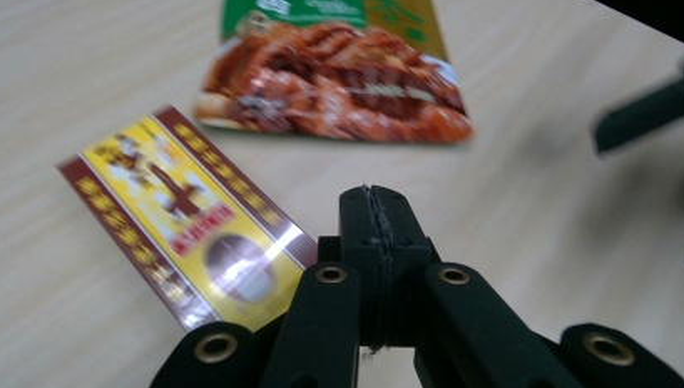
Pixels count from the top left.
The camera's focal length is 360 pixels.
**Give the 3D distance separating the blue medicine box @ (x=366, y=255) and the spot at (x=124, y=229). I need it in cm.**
I don't see the blue medicine box anywhere in the frame.

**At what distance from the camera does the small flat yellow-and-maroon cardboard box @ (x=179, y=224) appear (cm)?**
15.1 cm

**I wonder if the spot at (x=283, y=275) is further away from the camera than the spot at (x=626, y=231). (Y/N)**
N

